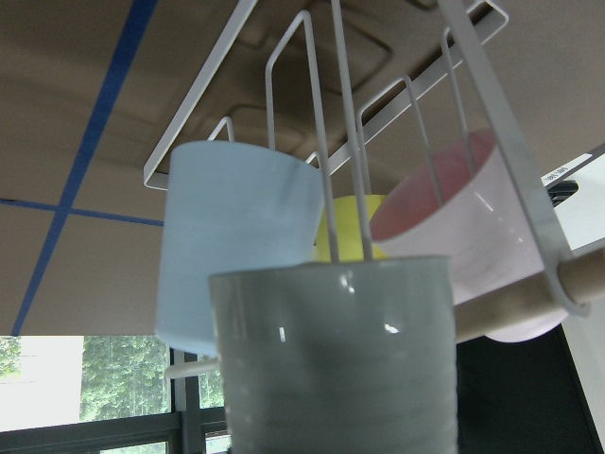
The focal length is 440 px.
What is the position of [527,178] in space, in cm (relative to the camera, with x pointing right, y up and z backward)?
(7.6, 1.6, -14.8)

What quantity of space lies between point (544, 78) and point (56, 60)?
0.309 m

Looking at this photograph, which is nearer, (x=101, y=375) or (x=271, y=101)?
(x=271, y=101)

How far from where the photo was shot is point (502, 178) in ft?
0.566

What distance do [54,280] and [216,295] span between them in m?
0.429

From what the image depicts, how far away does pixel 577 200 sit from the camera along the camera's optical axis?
784mm

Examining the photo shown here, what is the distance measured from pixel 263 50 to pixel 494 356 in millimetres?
482

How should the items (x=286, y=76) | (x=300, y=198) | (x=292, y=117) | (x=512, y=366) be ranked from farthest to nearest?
1. (x=512, y=366)
2. (x=292, y=117)
3. (x=286, y=76)
4. (x=300, y=198)

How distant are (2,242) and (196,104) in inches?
9.80

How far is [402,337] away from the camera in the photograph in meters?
0.117

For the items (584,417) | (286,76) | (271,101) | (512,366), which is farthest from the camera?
(512,366)

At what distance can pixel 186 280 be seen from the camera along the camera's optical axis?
0.569 feet

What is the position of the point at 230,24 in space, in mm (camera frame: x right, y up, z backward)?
(-38, 103, -223)

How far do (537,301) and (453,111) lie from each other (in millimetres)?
220

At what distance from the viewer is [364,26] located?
24.1 cm

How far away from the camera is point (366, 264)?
4.67 inches

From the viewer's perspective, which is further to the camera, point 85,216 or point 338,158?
point 85,216

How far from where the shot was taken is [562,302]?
130 mm

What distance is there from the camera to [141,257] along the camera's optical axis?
0.465 meters

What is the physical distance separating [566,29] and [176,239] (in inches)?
10.41

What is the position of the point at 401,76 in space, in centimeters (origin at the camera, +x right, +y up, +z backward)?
(6.2, 9.5, -27.9)

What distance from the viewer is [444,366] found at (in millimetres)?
126
